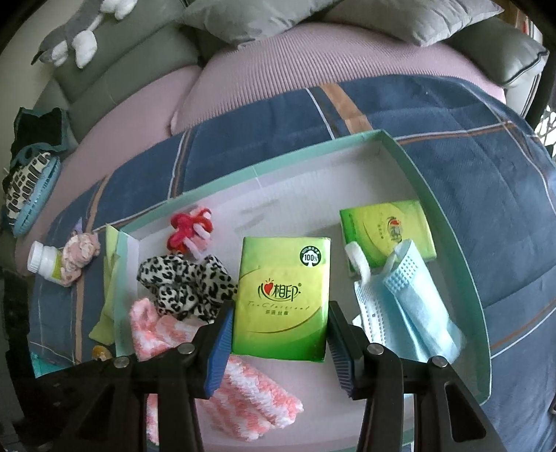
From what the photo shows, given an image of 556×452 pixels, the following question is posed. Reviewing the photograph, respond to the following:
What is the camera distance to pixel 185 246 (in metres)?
0.186

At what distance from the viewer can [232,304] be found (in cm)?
11.1

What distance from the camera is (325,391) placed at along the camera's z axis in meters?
0.124

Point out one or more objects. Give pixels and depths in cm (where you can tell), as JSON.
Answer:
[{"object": "green tissue pack", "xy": [282, 296], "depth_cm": 10.8}, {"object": "blue face mask", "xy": [409, 303], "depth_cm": 10.3}, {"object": "white bottle", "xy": [44, 261]}]

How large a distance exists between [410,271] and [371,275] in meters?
0.023

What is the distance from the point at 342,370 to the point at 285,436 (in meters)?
0.105

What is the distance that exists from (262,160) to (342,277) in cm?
14.5

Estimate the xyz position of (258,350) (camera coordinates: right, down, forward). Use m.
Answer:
(-0.010, 0.060, 0.097)

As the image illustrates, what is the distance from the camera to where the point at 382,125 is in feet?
0.696

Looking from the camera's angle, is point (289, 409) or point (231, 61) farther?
point (231, 61)

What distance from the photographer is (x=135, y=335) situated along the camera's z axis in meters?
0.115

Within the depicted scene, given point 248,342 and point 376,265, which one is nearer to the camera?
point 248,342

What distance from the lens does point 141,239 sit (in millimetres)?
235

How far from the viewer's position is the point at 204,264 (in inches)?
6.07

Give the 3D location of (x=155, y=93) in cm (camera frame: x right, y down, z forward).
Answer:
(-38.2, -43.0, 54.9)

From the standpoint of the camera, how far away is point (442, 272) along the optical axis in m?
0.130

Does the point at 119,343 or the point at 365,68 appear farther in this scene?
the point at 365,68

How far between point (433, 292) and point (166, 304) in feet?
0.589
